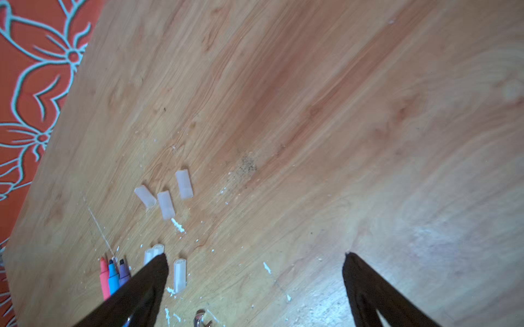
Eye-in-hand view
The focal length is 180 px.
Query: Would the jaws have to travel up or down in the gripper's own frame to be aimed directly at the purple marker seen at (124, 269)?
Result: down
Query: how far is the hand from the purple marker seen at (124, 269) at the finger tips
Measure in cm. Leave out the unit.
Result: 33.7
